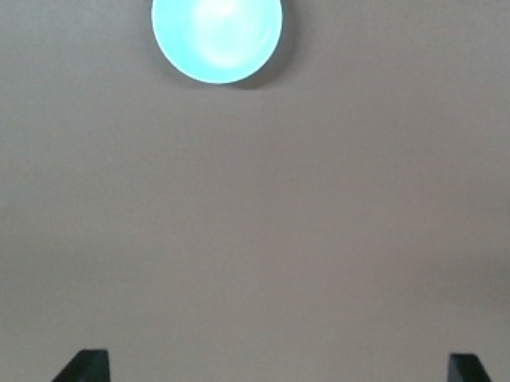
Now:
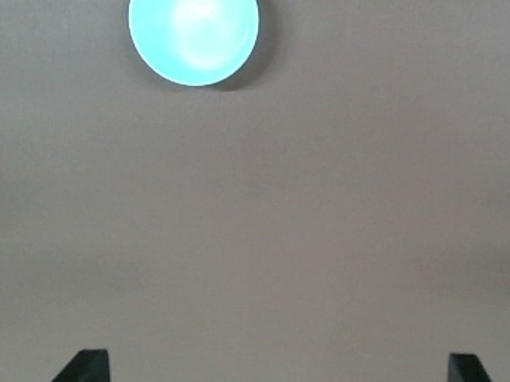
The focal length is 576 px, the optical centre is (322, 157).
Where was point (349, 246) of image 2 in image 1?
[362, 248]
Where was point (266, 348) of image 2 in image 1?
[276, 347]
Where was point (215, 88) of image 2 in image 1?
[236, 86]
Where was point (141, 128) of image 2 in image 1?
[159, 124]
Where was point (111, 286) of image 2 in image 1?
[124, 281]
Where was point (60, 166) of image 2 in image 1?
[76, 160]
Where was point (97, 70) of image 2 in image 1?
[116, 64]
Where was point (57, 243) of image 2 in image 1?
[70, 237]
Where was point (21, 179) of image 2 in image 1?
[36, 172]
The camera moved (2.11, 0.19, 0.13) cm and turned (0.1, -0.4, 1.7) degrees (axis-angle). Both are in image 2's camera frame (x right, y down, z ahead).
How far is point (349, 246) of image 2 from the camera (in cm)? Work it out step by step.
Match in image 1: (362, 248)
Lens distortion: small
Without the rotation = (362, 248) rotated by (-0.1, 0.4, -1.7) degrees = (369, 248)
Parallax in x = 369 − 349 = 20 px
Pixels from centre = 369 − 322 = 47 px
Depth = (focal length × move right − pixels from centre × move ahead) ÷ parallax = (576 × 2.11 − 47 × 0.13) ÷ 20 = (1215.36 − 6.11) ÷ 20 = 1209.25 ÷ 20 = 60.5 cm
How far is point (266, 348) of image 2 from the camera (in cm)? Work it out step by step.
Match in image 1: (276, 347)
Lens distortion: small
Without the rotation = (276, 347) rotated by (-0.1, 0.4, -1.7) degrees = (286, 349)
Parallax in x = 286 − 266 = 20 px
Pixels from centre = 286 − 322 = -36 px
Depth = (focal length × move right − pixels from centre × move ahead) ÷ parallax = (576 × 2.11 − (-36) × 0.13) ÷ 20 = (1215.36 − (-4.68)) ÷ 20 = 1220.04 ÷ 20 = 61.0 cm
